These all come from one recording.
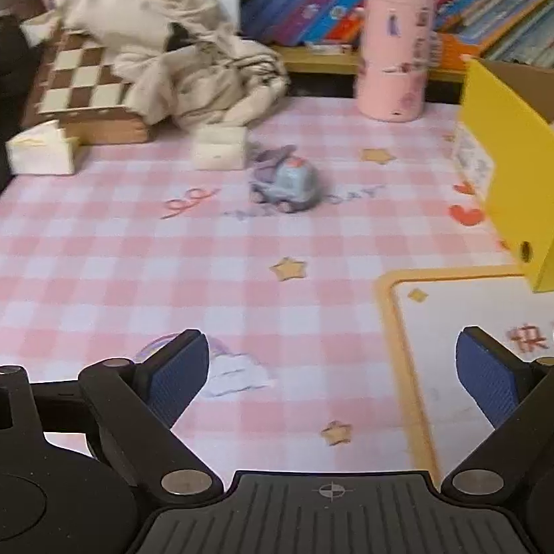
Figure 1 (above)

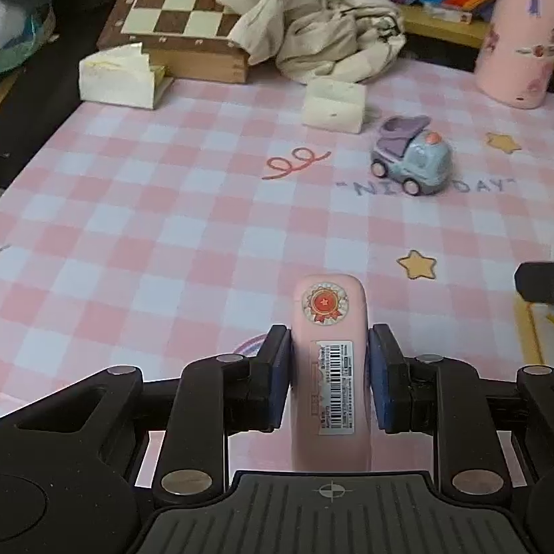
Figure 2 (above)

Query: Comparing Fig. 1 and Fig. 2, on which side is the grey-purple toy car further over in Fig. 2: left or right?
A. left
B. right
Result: B. right
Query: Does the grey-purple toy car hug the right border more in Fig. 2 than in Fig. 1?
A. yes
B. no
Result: A. yes
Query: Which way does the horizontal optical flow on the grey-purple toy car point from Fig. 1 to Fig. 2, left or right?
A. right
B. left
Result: A. right
